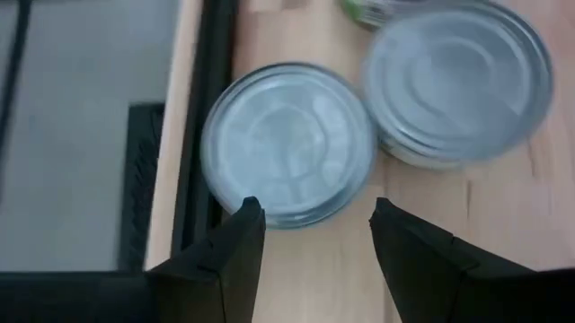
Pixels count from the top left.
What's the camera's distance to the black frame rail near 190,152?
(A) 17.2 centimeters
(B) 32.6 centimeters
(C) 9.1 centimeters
A
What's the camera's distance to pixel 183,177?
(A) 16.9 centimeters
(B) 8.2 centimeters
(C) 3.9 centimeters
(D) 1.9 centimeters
A
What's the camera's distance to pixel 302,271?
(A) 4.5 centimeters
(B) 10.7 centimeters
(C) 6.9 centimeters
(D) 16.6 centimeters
D
